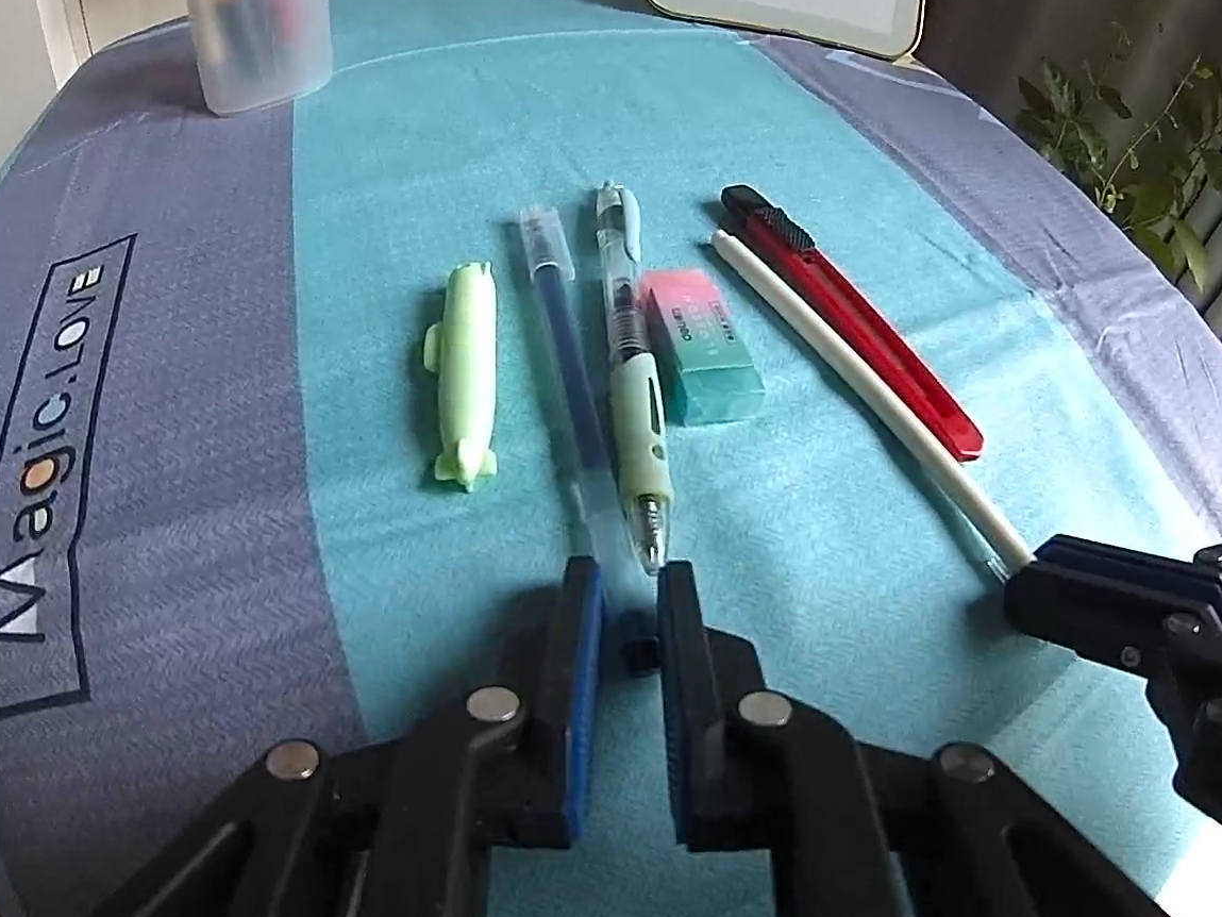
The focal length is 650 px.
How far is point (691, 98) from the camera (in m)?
0.273
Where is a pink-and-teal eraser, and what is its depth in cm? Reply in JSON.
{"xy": [702, 350], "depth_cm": 15.8}
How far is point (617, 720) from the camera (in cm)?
11.2
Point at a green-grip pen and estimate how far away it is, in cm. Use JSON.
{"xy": [636, 403], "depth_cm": 14.5}
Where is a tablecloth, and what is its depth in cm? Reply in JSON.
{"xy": [445, 73], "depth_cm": 26.3}
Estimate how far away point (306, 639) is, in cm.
11.0
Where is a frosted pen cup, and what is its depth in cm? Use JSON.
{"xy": [258, 10], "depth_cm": 20.0}
